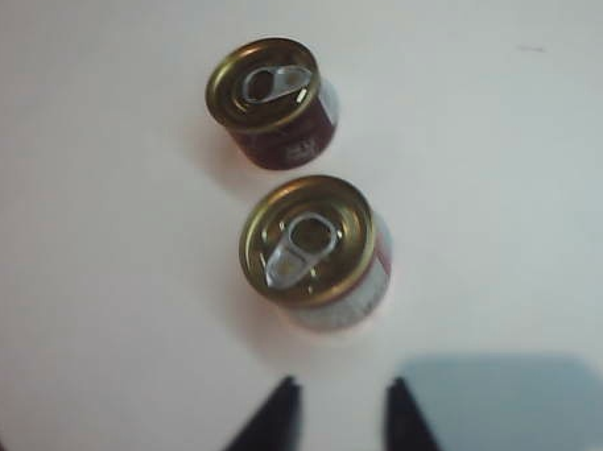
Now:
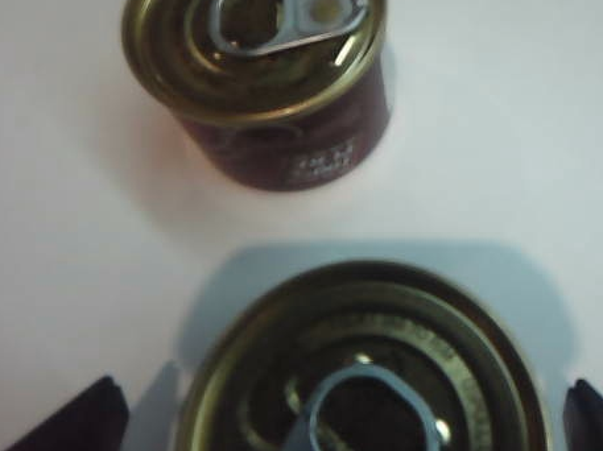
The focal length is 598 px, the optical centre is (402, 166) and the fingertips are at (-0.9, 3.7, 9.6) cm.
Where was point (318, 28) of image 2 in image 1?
[289, 87]
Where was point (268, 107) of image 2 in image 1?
[269, 122]
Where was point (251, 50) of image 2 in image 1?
[261, 100]
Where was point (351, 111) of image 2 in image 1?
[308, 122]
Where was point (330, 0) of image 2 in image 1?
[294, 74]
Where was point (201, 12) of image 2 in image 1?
[239, 86]
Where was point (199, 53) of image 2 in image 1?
[239, 104]
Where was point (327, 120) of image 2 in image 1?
[297, 127]
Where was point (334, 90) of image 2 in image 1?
[297, 111]
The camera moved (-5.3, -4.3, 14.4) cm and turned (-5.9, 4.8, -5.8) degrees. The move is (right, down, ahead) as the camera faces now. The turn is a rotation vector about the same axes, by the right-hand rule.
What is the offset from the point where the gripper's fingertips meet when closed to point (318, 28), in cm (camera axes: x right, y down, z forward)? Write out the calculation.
In image 1: (289, 87)
Lens distortion: small
Without the rotation = (289, 87) rotated by (5.9, -4.8, 5.8) degrees = (245, 7)
Parallax in x = 245 - 318 = -73 px
Pixels from centre = 245 - 402 = -157 px
Depth = (focal length · move right - pixels from centre · move ahead) / parallax = (598 · (-5.3) - (-157) · 14.4) / (-73) = (-3169.4 - (-2260.8)) / (-73) = -908.6 / (-73) = 12.4 cm
Right of the camera = (x - centre x) · depth / focal length = (318 - 402) · 12.4 / 598 = -1.7 cm
Down from the camera = (y - centre y) · depth / focal length = (28 - 166) · 12.4 / 598 = -2.9 cm
From the fingertips = (right, down, depth) - fingertips = (-1.7, -2.9, 12.4) - (-0.9, 3.7, 9.6) = (-0.8, -6.6, 2.8) cm
Would the fingertips close on that exact spot? no
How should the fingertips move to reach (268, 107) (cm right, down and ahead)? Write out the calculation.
In image 1: (269, 122)
Lens distortion: small
Without the rotation = (269, 122) rotated by (5.9, -4.8, 5.8) degrees = (222, 41)
Parallax in y = 41 - 107 = -66 px
Pixels from centre = 41 - 166 = -125 px
Depth = (focal length · move down - pixels from centre · move ahead) / parallax = (598 · (-4.3) - (-125) · 14.4) / (-66) = (-2571.4 - (-1800)) / (-66) = -771.4 / (-66) = 11.7 cm
Right of the camera = (x - centre x) · depth / focal length = (268 - 402) · 11.7 / 598 = -2.6 cm
Down from the camera = (y - centre y) · depth / focal length = (107 - 166) · 11.7 / 598 = -1.2 cm
From the fingertips = (right, down, depth) - fingertips = (-2.6, -1.2, 11.7) - (-0.9, 3.7, 9.6) = (-1.7, -4.9, 2.1) cm
Would the fingertips close on that exact spot? no
